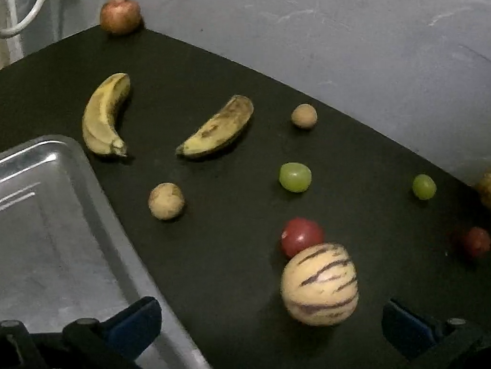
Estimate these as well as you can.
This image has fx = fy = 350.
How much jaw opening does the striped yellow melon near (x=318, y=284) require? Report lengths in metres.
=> Probably around 0.048 m.
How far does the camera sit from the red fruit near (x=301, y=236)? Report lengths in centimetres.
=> Somewhere near 24.7 cm.
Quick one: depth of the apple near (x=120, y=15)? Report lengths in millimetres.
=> Close to 418 mm.
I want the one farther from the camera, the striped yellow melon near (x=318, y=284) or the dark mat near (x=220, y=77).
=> The dark mat lies farther out.
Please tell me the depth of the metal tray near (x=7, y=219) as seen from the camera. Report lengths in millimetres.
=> 231 mm from the camera.
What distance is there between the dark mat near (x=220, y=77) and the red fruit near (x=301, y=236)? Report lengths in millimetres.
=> approx 266 mm
